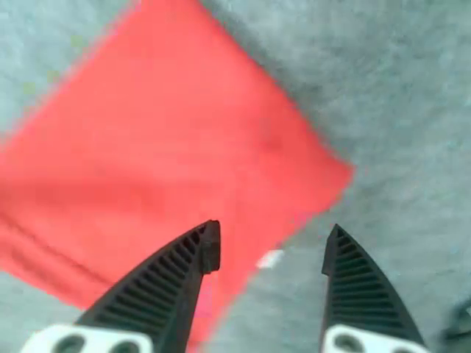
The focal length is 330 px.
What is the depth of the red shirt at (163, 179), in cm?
21.2
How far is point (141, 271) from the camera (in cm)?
9.9
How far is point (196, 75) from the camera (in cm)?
19.1
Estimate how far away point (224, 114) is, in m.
0.195
